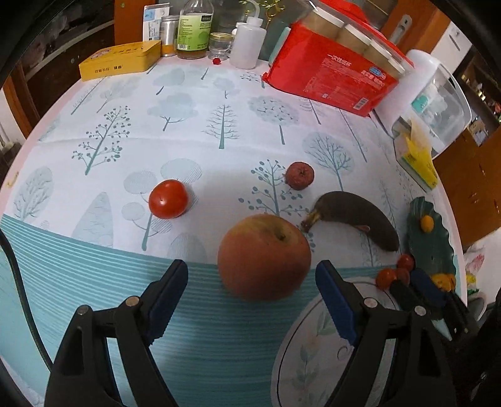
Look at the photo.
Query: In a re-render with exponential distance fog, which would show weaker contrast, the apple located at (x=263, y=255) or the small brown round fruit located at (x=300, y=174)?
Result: the small brown round fruit
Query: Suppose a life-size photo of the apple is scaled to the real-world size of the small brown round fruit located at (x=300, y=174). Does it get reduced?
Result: yes
